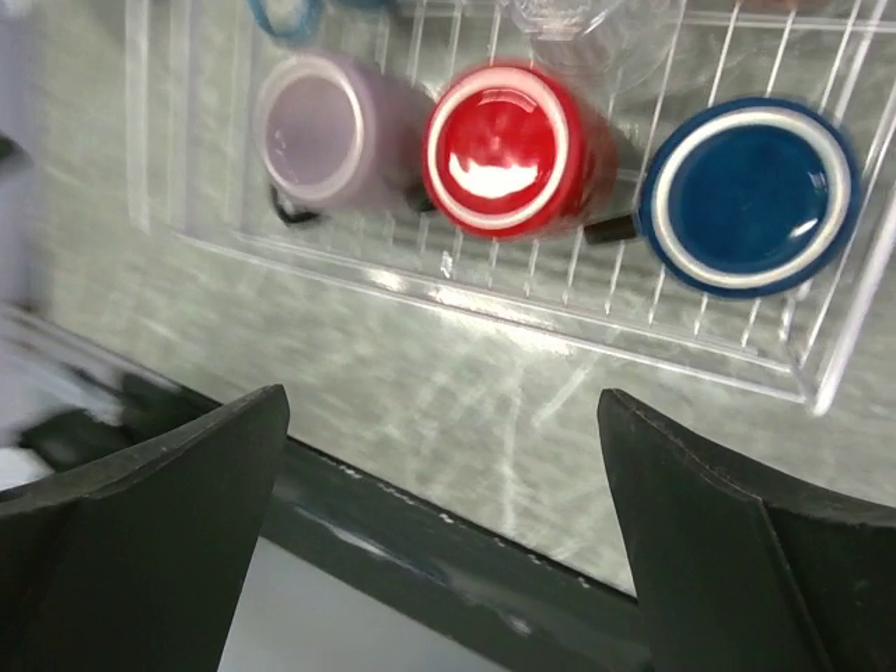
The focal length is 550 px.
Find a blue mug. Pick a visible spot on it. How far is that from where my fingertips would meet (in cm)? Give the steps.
Where the fingertips would meet: pixel (438, 401), depth ≈ 14.9 cm
Blue mug: pixel (751, 195), depth ≈ 22.3 cm
Forward = object depth - fingertip depth = 22.3 - 14.9 = 7.4 cm
Right of the fingertips ≈ 12.5 cm
Down from the fingertips ≈ -7.5 cm
Distance = √(forward² + right² + down²) = √(7.4² + 12.5² + (-7.5)²) = 16.3 cm
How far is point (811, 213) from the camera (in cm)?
21.5
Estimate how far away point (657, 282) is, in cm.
36.5
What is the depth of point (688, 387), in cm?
37.1
